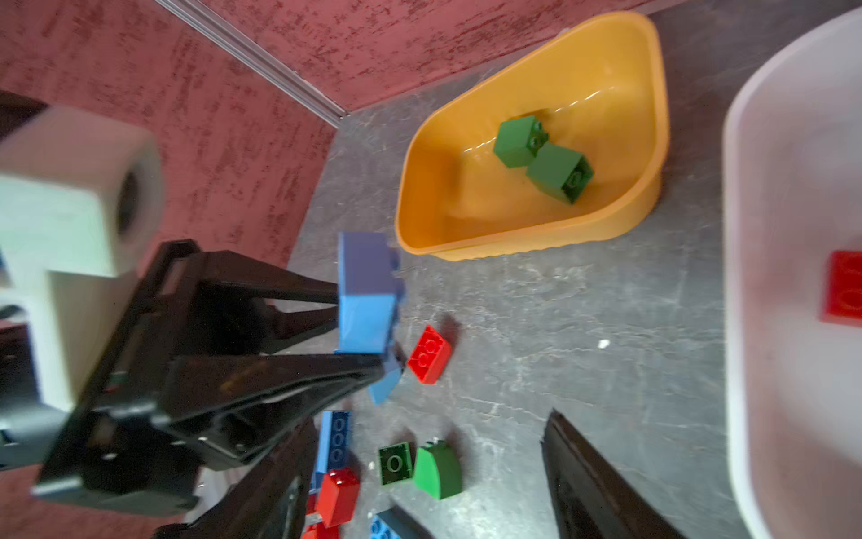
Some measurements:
Operator: If you swept your eyes up from the bottom edge of the picture, which of the red oblong plastic brick at <429, 358> or the blue brick at <333, 440> would you come to first?
Robot: The blue brick
Operator: As the camera sees it, are both 'the gripper isn't right of the blue brick at <333, 440>' and 'the blue brick at <333, 440> isn't left of the gripper' true?
Robot: No
